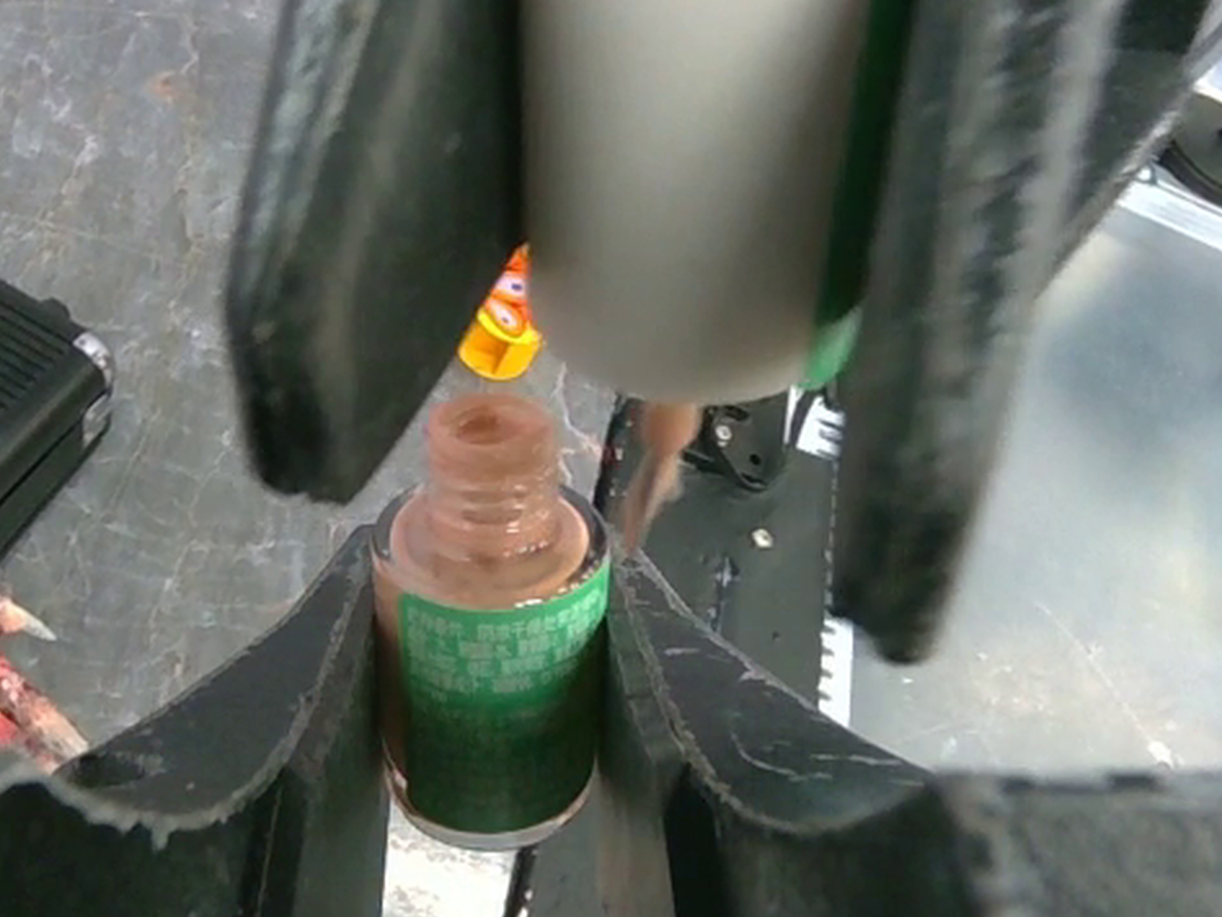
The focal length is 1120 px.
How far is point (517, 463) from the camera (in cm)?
10.3
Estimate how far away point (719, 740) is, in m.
0.080
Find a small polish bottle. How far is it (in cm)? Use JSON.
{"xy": [494, 569], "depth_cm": 10.5}
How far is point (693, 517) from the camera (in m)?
0.521
